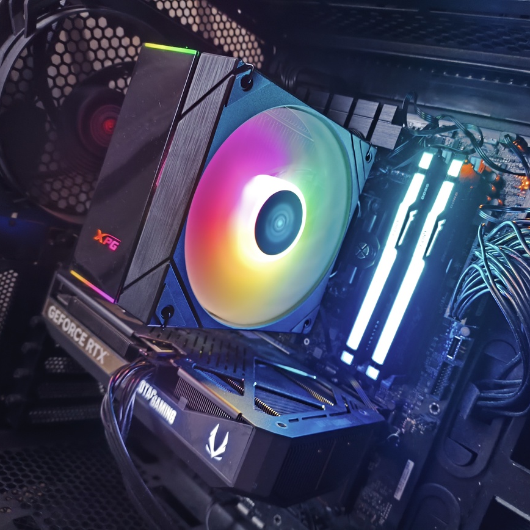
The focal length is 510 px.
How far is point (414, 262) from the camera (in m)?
0.275
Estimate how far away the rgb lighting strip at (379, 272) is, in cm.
28.9
